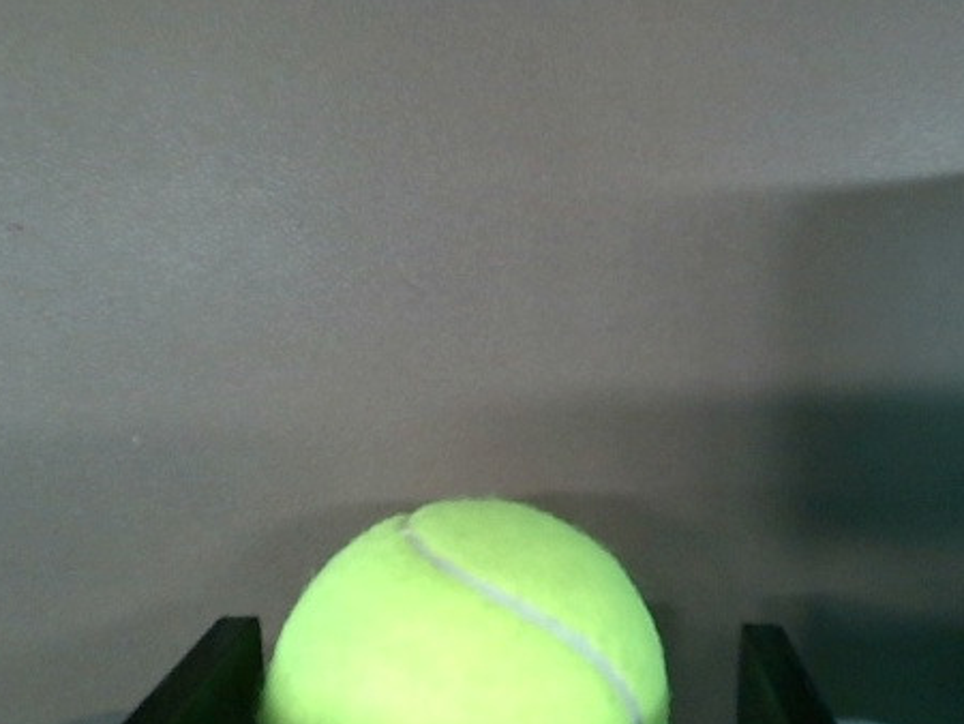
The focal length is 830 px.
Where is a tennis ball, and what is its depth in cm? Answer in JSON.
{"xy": [463, 701], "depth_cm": 11.6}
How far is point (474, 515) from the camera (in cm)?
13.6
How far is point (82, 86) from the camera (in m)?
0.165
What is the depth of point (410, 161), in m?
0.169
